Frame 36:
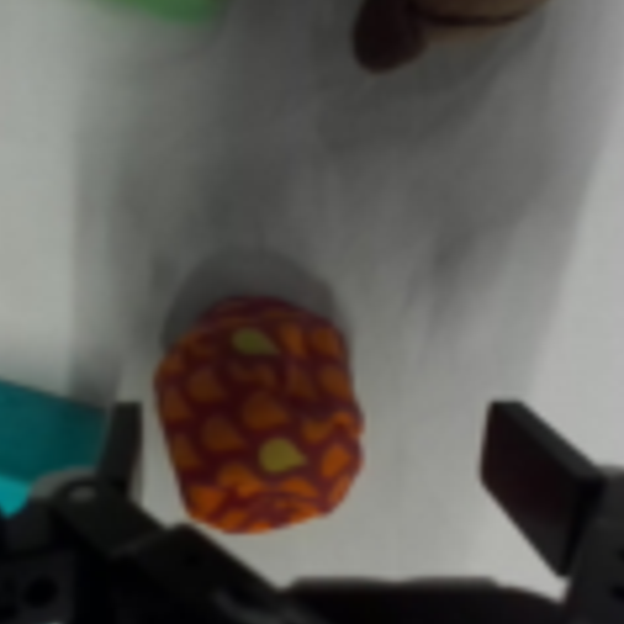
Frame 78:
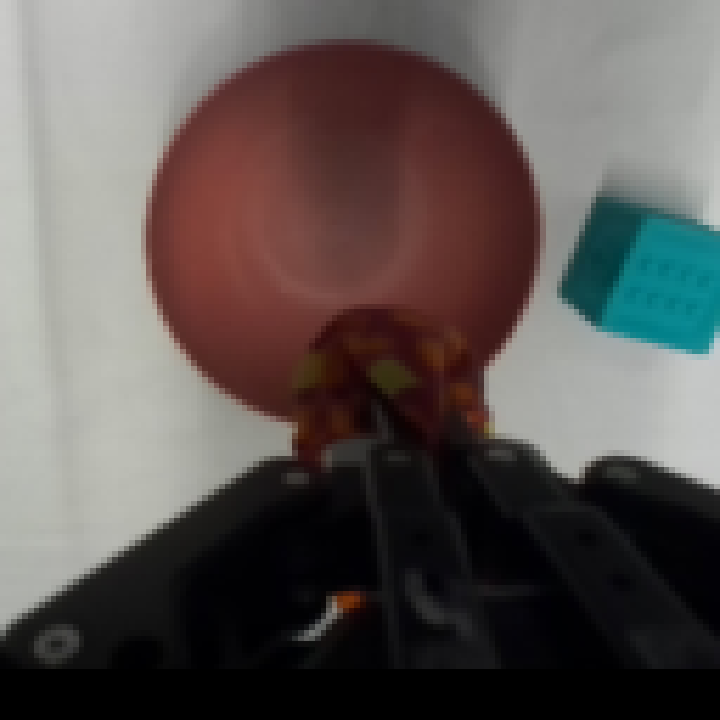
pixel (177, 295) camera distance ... 31.5 cm.
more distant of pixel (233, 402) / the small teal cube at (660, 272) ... Pixel (233, 402).
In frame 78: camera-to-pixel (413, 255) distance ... 35.7 cm.
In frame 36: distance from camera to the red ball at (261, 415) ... 17.0 cm.
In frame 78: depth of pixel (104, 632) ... 7.9 cm.
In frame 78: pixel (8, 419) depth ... 38.3 cm.
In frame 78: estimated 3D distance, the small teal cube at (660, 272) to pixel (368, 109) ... 15.4 cm.
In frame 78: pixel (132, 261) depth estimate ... 35.3 cm.
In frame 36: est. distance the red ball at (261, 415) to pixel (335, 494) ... 3.5 cm.
